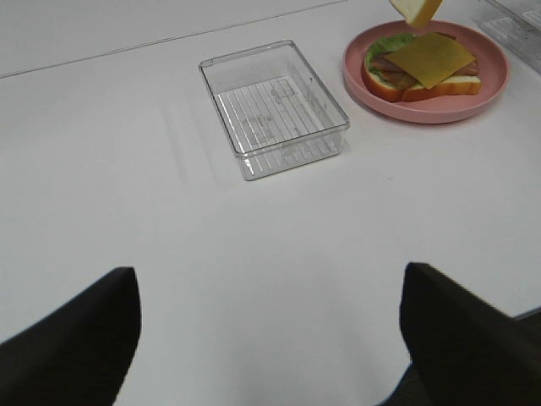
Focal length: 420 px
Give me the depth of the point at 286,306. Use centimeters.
about 37.4 centimeters
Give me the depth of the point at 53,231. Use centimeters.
about 44.4 centimeters
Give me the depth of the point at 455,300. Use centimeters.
about 9.4 centimeters
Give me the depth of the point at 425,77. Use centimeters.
about 53.3 centimeters
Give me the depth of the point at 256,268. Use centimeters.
about 40.1 centimeters
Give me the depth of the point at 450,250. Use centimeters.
about 40.1 centimeters
